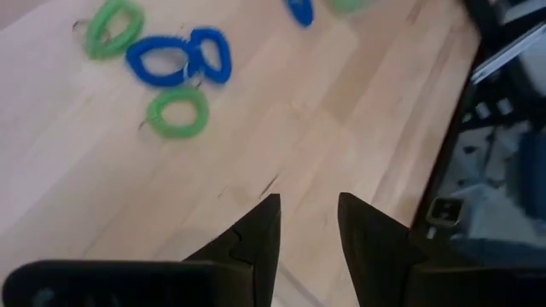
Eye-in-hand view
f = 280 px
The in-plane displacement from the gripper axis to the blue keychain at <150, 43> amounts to 118 mm to the left and 67 mm up.
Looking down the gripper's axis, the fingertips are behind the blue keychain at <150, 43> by 158 mm.
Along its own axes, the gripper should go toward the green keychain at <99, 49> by 152 mm to the left and 61 mm up.
